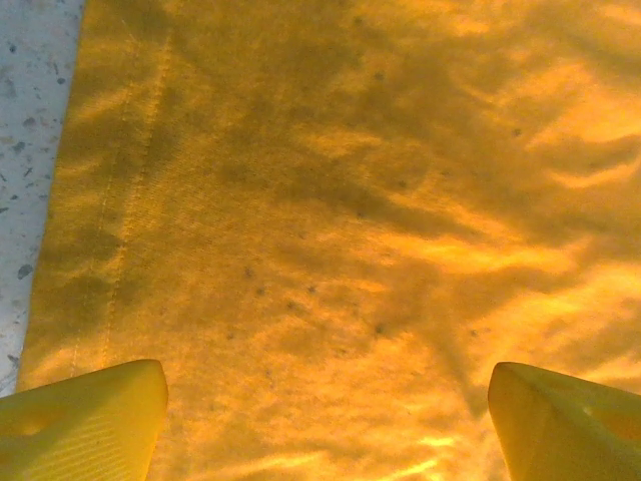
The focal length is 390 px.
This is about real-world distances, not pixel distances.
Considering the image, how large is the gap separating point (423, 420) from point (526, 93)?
0.12 m

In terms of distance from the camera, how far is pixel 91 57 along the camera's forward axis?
96mm

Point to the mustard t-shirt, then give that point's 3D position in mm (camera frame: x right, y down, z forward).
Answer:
(350, 221), at (9, -6, 123)

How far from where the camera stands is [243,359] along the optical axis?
125 millimetres

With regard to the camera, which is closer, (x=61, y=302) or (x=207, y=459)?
(x=61, y=302)

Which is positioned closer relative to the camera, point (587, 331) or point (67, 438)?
point (67, 438)

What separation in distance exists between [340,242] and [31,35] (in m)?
0.10

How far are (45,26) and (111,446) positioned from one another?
9.7cm

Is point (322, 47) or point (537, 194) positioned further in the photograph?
point (537, 194)

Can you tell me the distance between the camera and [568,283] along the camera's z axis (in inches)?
5.98

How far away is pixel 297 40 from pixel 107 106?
53 mm

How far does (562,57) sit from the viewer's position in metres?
0.13

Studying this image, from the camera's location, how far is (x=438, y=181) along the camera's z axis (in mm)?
127

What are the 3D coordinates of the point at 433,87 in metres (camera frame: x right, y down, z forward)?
(0.035, -0.047, 0.119)

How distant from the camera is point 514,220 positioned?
138 mm

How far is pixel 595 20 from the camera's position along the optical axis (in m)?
0.13

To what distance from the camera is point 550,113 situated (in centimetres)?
13.2

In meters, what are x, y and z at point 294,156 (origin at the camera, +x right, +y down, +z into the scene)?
(-0.007, -0.024, 0.114)
